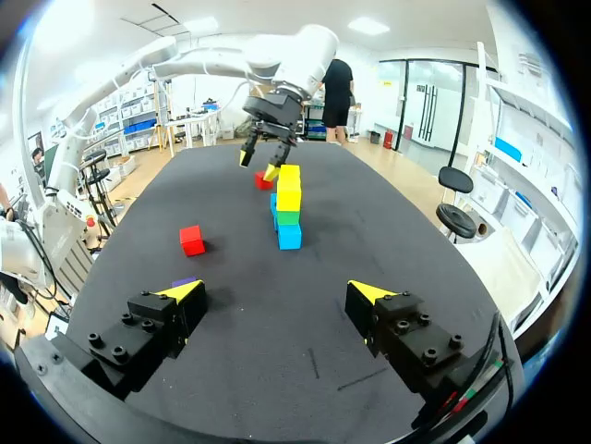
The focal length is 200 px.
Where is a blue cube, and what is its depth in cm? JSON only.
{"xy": [290, 233], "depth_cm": 27.0}
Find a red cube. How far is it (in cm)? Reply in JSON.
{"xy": [191, 240], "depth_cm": 24.6}
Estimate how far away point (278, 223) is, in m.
0.272
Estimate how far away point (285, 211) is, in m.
0.258
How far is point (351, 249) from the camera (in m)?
0.285
